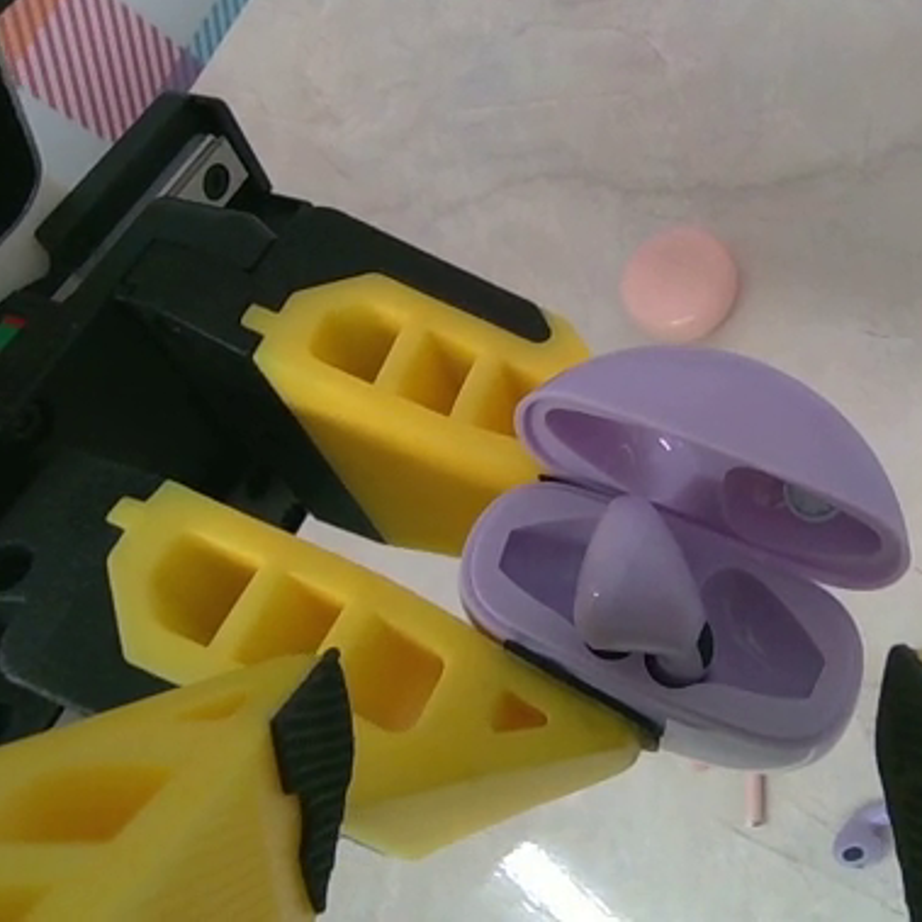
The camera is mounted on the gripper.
Question: If the image were cropped to keep only x < width / 2, would the loose lilac earbud at pixel x=864, y=835 be cut out?
Answer: yes

Question: Would the loose lilac earbud at pixel x=864, y=835 sit on the left once the photo is rotated through 180 degrees?
Answer: yes

Question: If this photo were printed as a transparency, would the round pink case at pixel x=682, y=280 appear on the left or right when viewed face-down?
Answer: left

